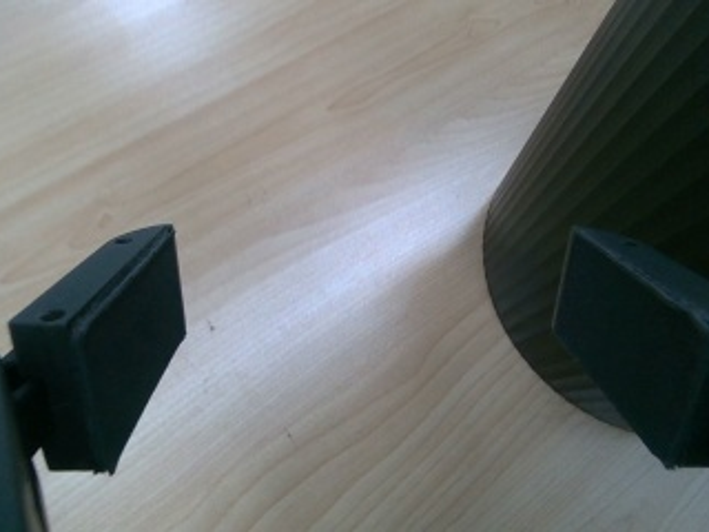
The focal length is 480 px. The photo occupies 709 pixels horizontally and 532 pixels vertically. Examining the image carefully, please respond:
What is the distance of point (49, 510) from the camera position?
0.732 ft

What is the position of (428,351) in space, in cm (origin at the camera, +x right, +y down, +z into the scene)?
(4.1, 4.8, 26.9)

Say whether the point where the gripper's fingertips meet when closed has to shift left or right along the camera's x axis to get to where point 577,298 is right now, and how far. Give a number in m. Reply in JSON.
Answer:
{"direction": "right", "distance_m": 0.043}

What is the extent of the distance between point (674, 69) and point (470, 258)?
16.2 cm

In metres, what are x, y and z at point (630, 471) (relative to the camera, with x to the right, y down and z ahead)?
(0.147, 0.109, 0.257)

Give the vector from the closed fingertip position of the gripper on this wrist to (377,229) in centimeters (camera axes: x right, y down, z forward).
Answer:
(1.2, -1.8, 18.5)

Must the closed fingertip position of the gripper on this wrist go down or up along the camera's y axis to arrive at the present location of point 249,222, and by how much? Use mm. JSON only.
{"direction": "up", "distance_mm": 21}

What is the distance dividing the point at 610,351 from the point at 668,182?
0.091 metres

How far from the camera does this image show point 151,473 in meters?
0.233

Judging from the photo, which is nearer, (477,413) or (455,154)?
(477,413)

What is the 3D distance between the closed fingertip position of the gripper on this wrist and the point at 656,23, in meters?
0.120

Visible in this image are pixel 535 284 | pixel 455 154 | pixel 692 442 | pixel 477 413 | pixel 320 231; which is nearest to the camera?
pixel 692 442

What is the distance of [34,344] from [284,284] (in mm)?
208

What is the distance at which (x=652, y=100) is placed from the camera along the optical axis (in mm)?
150

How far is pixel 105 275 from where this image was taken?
7.9 cm

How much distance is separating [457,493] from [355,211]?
0.543ft

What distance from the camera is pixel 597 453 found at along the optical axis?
0.259m

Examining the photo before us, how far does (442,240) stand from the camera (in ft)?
0.966

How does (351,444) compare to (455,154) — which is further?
(455,154)

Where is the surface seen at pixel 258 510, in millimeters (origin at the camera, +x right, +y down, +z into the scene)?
(-47, 120, 233)

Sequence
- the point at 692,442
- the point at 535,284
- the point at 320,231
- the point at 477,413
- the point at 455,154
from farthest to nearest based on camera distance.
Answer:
1. the point at 455,154
2. the point at 320,231
3. the point at 477,413
4. the point at 535,284
5. the point at 692,442

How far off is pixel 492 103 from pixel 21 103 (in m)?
0.311

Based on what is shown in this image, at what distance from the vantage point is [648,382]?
0.080m

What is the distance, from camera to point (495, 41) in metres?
0.357

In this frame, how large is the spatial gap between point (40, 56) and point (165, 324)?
315mm

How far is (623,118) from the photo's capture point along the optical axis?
0.164 meters

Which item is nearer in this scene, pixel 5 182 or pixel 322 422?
pixel 322 422
